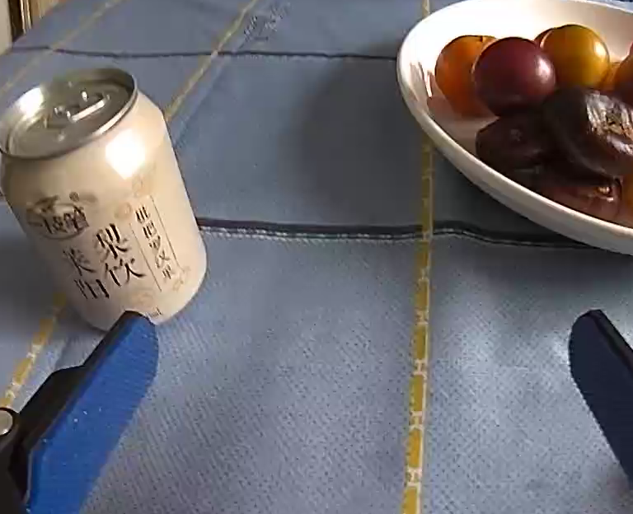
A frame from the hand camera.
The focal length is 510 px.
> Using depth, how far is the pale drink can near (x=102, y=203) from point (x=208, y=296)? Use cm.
7.3 cm
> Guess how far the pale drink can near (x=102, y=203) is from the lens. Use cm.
14.7 cm
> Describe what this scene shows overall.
A pale drink can with Chinese writing stands on the left of a table covered with a blue-grey cloth. On the right is a white dish holding round orange, yellow and dark red fruit-like items along with some dark brown, glossy ones. Two blue gripper fingers reach in from the lower edges of the view.
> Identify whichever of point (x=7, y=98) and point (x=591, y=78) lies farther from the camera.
Point (x=7, y=98)
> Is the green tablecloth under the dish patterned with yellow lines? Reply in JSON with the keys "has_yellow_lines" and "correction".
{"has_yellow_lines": true, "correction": "The tablecloth is blue-grey, not green."}
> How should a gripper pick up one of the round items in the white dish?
Close gently around its sides from above, taking care not to squash it or knock the items beside it.
